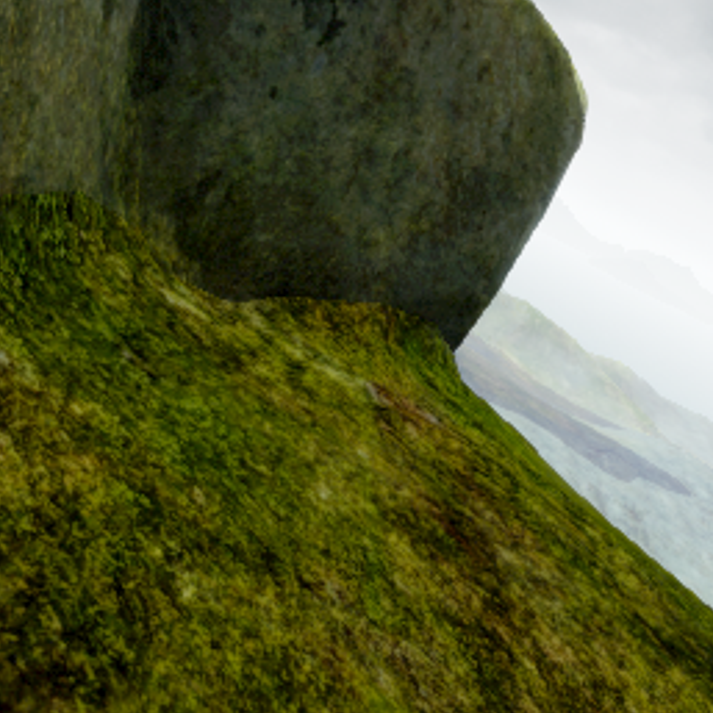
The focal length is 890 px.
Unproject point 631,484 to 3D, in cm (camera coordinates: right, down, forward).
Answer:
(1623, 706, 6211)

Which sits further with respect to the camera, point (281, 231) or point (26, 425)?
point (281, 231)

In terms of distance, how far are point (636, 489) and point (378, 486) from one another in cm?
6286

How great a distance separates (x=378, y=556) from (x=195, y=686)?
548 millimetres

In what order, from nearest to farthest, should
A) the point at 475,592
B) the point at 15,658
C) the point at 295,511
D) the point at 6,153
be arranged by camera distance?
the point at 15,658
the point at 6,153
the point at 295,511
the point at 475,592

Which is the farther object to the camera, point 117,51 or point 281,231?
point 281,231

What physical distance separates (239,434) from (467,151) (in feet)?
4.95

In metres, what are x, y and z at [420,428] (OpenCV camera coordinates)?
(0.13, 0.15, 2.17)

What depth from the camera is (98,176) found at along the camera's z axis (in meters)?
1.70

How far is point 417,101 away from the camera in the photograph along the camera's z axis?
249cm

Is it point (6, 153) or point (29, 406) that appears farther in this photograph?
point (6, 153)

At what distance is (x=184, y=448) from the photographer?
4.25ft

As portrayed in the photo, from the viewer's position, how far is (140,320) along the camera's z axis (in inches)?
62.0

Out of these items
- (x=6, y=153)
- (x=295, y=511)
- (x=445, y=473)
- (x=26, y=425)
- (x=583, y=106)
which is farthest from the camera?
(x=583, y=106)

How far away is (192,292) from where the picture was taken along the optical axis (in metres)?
2.02

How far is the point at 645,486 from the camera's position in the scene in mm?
62876

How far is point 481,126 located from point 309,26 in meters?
0.73

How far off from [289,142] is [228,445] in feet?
3.47

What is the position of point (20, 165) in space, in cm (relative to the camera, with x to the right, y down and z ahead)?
(-53, -30, 133)

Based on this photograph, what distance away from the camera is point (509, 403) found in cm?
6193

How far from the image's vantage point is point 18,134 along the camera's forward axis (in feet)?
4.21

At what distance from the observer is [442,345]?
9.22ft

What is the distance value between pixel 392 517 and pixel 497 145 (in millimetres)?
1502
